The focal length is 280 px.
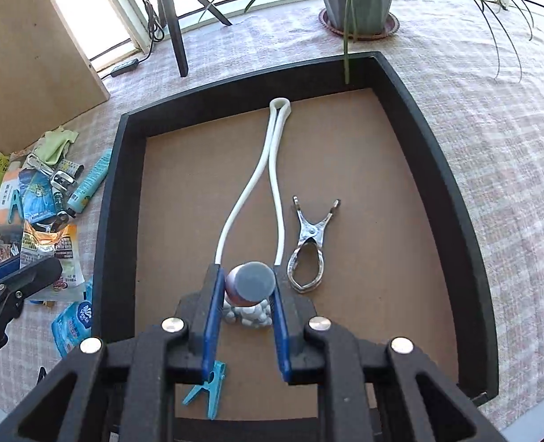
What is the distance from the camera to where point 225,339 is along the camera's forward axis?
21.6 cm

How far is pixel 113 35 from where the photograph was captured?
400 mm

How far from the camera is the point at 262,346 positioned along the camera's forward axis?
0.686 feet

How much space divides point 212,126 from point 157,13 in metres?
0.32

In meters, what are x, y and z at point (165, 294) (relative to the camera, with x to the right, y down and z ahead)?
(-0.099, 0.071, 0.239)

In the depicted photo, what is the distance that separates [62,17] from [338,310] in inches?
21.24

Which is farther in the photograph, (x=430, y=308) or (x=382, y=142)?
(x=382, y=142)

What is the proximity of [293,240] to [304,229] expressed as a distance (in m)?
0.02

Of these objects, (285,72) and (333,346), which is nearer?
(333,346)

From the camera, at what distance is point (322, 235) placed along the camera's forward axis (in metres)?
0.22

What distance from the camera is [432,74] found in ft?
0.93

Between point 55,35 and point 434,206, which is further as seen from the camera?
point 55,35

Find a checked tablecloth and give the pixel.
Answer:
[513, 153]

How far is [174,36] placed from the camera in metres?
0.32

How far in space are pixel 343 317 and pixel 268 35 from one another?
408 mm

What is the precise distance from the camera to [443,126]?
25.4 centimetres

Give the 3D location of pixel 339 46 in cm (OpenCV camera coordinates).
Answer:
(10.2, -24.6, 32.7)

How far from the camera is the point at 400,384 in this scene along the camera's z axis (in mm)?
55
